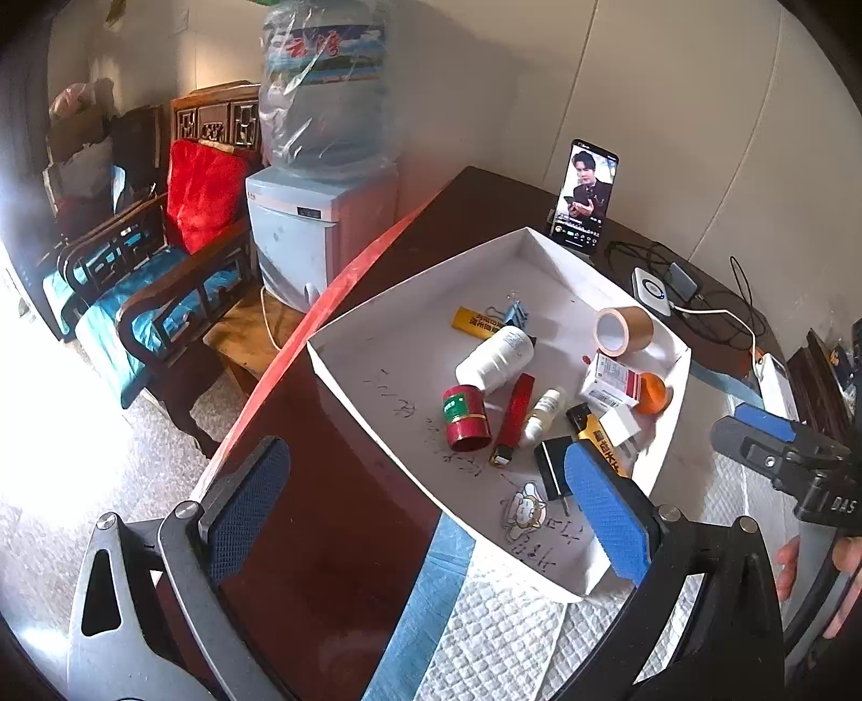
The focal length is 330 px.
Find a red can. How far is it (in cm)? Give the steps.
Pixel: (468, 432)
Edge pixels: (459, 385), (472, 450)
Size in pixels = √((472 − 459)² + (450 − 385)²) = 66 px
Physical size ≈ 4.6 cm
Depth = focal length × physical size / size in pixels = 330 × 4.6 / 66 = 23.0 cm
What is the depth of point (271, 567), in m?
0.16
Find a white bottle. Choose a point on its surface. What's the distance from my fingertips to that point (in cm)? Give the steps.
Where the fingertips would meet: pixel (426, 439), depth ≈ 13.1 cm
White bottle: pixel (501, 356), depth ≈ 24.4 cm
Forward = object depth − fingertip depth = 24.4 − 13.1 = 11.3 cm
Right of the fingertips ≈ 5.5 cm
Down from the fingertips ≈ -3.2 cm
Distance = √(forward² + right² + down²) = √(11.3² + 5.5² + (-3.2)²) = 13.0 cm
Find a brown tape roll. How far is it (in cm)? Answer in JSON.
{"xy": [624, 329], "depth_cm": 28.2}
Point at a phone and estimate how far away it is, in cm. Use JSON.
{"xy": [585, 196], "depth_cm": 39.0}
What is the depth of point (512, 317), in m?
0.30
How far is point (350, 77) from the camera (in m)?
0.41
